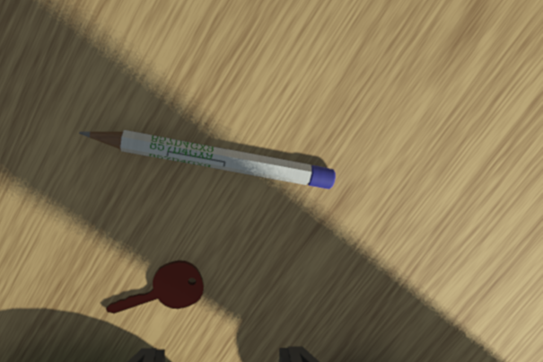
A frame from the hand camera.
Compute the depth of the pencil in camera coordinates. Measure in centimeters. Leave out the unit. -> 22.5
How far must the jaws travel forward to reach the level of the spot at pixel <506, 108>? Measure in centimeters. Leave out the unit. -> 14.1
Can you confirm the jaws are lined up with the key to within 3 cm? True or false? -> False.
